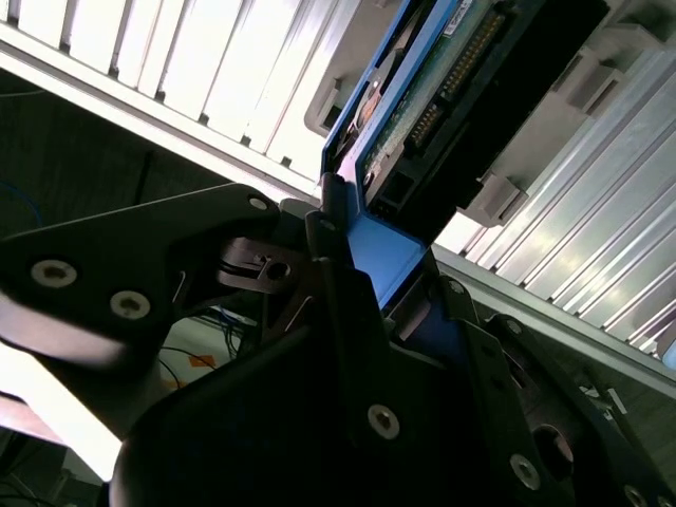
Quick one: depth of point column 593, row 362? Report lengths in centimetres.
The depth is 163.7 centimetres.
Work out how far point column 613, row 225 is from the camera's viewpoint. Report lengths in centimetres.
Somewhere near 40.5 centimetres.
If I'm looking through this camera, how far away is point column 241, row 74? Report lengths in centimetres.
34.4 centimetres, roughly.
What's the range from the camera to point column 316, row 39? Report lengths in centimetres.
The depth is 32.9 centimetres.
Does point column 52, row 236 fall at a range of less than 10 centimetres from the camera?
Yes
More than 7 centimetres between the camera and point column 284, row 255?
Yes
